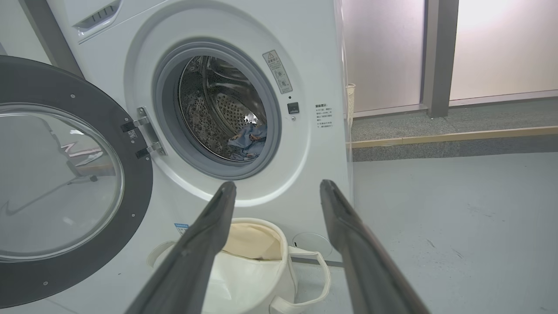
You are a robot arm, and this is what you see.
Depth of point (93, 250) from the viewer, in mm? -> 468 mm
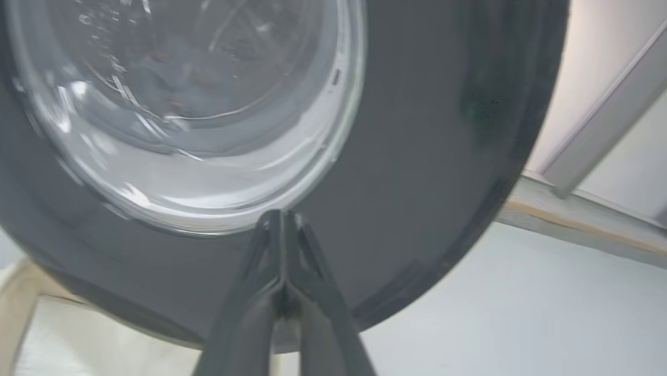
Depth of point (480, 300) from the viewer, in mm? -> 1171 mm
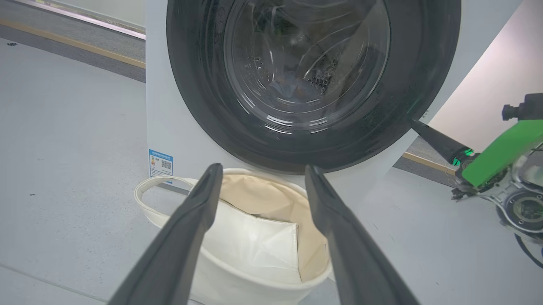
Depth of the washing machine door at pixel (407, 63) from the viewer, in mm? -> 344 mm
